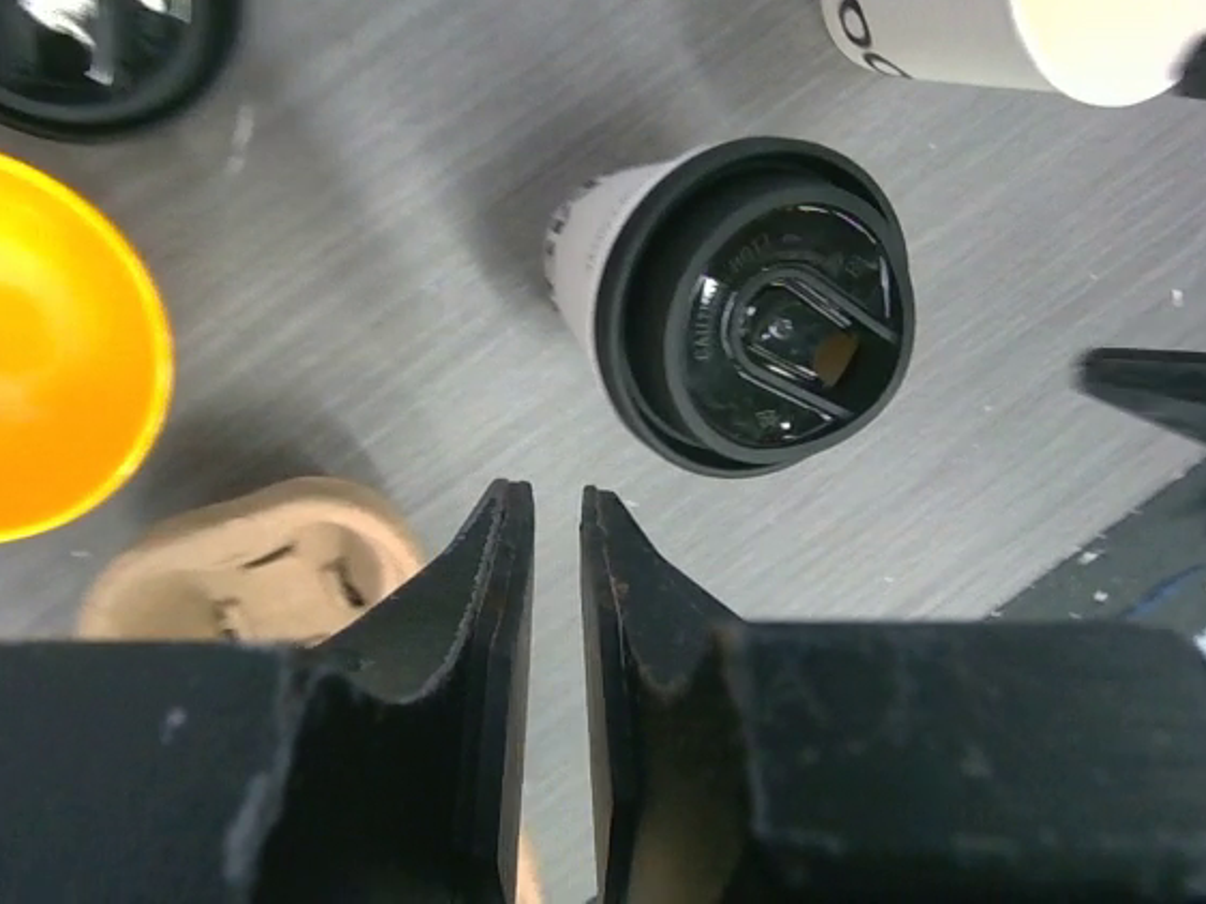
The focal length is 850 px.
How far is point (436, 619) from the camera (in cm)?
8.5
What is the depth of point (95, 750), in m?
0.031
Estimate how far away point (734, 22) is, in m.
0.308
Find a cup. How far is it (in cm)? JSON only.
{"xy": [730, 280], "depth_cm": 19.9}
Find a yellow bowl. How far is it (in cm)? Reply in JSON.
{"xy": [28, 357], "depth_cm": 26.0}
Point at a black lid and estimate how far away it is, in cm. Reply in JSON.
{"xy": [71, 1], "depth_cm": 22.1}
